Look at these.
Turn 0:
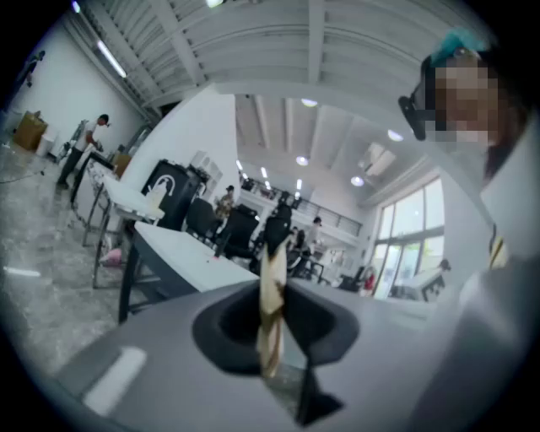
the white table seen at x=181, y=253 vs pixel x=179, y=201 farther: pixel x=179, y=201
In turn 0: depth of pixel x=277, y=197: 665 centimeters
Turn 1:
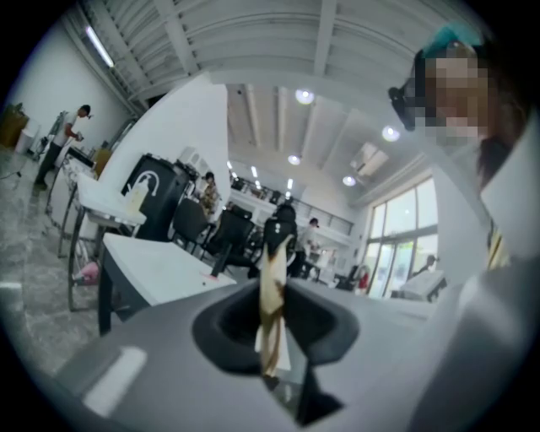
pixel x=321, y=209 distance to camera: 629 centimeters
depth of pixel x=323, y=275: 270 centimeters
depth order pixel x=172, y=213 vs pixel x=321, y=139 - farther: pixel x=321, y=139
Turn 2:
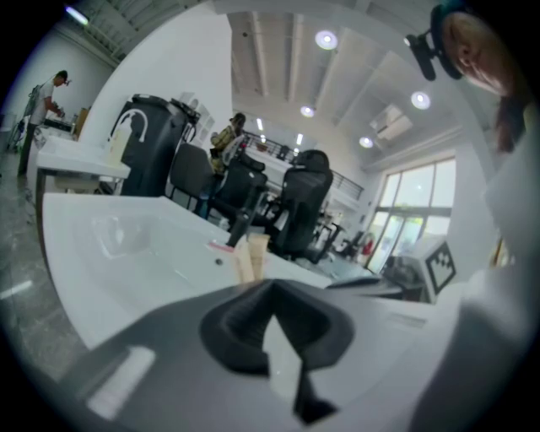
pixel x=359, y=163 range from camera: 534 centimeters
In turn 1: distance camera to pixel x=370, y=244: 473 centimeters
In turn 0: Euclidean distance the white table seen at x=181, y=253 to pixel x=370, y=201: 737 centimeters
